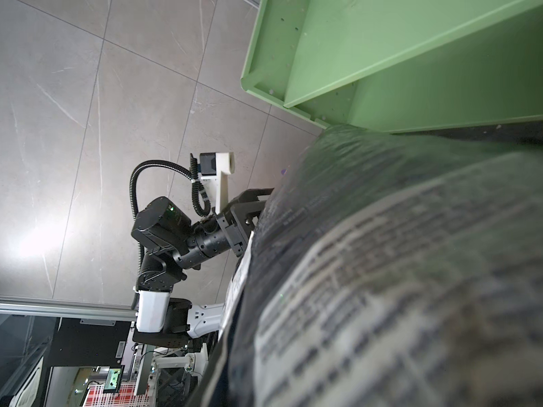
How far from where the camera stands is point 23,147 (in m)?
0.573

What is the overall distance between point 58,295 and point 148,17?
2.671ft

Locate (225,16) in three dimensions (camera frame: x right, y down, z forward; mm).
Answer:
(-141, -534, 688)

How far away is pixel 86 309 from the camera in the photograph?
68.8 centimetres

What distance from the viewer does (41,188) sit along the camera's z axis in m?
0.604

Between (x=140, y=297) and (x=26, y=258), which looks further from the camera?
(x=26, y=258)

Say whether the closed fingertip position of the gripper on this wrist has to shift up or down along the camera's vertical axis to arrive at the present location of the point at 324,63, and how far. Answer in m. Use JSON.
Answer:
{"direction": "up", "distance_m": 0.225}

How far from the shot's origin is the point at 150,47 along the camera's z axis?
0.634m

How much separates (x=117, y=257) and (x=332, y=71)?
0.775 metres

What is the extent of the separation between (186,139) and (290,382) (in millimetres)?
748

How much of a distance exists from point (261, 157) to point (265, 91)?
415mm

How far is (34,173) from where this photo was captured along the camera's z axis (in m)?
0.591

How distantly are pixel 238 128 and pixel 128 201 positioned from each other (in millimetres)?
412

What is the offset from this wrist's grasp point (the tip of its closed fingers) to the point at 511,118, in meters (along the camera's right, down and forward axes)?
(0.252, -0.133, 0.153)

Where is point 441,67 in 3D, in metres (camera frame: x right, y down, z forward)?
(0.232, -0.175, 0.325)

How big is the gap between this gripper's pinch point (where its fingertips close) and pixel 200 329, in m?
0.512

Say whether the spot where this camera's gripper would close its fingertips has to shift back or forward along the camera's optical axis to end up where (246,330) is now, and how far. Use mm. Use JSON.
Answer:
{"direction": "back", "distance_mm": 32}

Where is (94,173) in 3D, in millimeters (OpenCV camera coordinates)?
(-519, -83, 642)

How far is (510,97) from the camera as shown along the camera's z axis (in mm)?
251

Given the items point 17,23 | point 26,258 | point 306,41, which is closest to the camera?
point 306,41

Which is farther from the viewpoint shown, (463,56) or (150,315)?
(150,315)

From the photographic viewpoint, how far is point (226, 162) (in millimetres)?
323

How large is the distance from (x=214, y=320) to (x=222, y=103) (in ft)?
1.958

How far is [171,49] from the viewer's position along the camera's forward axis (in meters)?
0.654

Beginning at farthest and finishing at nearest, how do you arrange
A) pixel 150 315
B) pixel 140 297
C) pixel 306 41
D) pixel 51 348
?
pixel 51 348, pixel 150 315, pixel 140 297, pixel 306 41

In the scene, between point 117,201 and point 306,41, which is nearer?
point 306,41

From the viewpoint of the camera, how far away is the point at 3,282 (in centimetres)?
61.1
